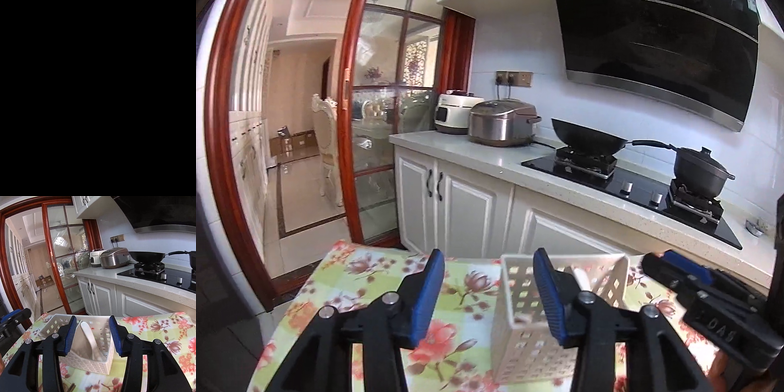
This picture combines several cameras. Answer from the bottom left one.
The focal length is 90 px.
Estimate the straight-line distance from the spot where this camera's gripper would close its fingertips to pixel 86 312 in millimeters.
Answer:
1430

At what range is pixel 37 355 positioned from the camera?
0.060m

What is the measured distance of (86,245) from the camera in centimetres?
143.2

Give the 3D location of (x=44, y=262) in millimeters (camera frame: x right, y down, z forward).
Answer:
(-3207, -1913, 4750)

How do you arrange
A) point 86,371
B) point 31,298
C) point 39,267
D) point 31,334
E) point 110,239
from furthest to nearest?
1. point 39,267
2. point 31,298
3. point 110,239
4. point 31,334
5. point 86,371

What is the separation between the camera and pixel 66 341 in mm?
76

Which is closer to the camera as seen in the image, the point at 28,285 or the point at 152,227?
the point at 152,227

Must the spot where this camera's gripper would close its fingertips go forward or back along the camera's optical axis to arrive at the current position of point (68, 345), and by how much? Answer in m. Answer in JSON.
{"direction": "back", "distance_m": 0.052}

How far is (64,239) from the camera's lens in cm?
118.8

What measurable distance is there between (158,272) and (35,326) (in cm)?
84.7

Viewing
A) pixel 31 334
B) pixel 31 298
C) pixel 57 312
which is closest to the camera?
pixel 31 334

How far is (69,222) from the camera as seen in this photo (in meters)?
1.124

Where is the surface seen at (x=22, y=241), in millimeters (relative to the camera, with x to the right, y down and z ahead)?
(-3025, -2207, 2407)

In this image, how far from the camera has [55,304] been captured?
232.1cm

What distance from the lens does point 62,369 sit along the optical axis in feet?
0.638

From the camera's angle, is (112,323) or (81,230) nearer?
(112,323)

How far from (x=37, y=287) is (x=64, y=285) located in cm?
375.9

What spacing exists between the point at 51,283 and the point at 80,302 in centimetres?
396.5

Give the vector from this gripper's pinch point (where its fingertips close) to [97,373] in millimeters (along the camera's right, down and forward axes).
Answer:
(9, 176, 54)

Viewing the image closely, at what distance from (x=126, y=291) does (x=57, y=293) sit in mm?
2973

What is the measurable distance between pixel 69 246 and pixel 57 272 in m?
0.458

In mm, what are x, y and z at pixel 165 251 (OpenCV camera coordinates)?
(676, -424, 673)

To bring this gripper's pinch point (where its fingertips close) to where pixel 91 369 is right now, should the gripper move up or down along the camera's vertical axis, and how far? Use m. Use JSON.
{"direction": "down", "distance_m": 0.142}

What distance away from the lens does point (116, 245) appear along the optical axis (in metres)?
1.183

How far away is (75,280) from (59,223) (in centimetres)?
101.2

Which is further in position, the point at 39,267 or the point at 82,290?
the point at 39,267

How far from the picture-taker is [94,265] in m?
1.261
